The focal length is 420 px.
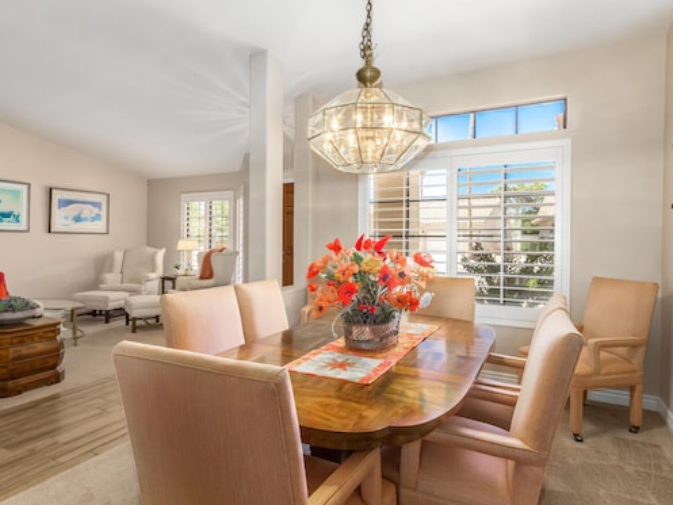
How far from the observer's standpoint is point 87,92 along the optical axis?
178 inches

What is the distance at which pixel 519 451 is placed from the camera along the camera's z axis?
1.30m

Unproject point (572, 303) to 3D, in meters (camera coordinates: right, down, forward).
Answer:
(1.85, 0.40, 3.41)

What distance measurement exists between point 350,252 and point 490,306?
6.88 ft

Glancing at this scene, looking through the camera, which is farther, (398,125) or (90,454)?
(90,454)

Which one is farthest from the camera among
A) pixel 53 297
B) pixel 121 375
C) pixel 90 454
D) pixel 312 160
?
pixel 53 297

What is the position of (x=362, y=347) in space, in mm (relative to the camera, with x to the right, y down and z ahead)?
(116, 432, 1957)

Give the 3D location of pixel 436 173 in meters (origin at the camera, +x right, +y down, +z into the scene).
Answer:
(0.91, -0.72, 3.85)

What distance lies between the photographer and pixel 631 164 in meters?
3.16

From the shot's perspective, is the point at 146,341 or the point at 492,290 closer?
the point at 492,290

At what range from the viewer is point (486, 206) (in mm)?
3599

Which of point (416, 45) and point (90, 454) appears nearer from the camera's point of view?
point (90, 454)

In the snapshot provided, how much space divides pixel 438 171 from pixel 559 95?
1095mm

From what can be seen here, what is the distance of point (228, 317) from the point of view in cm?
226

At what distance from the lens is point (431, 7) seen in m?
2.77

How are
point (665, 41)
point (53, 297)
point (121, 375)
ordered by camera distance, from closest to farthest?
point (121, 375) < point (665, 41) < point (53, 297)

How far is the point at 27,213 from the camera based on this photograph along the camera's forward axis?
5944 millimetres

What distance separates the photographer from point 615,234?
3.23 metres

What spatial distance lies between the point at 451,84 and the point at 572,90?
96 centimetres

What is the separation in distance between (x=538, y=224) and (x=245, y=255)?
4.34 metres

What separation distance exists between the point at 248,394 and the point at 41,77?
4943mm

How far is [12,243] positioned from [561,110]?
6.86 meters

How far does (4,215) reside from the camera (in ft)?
18.6
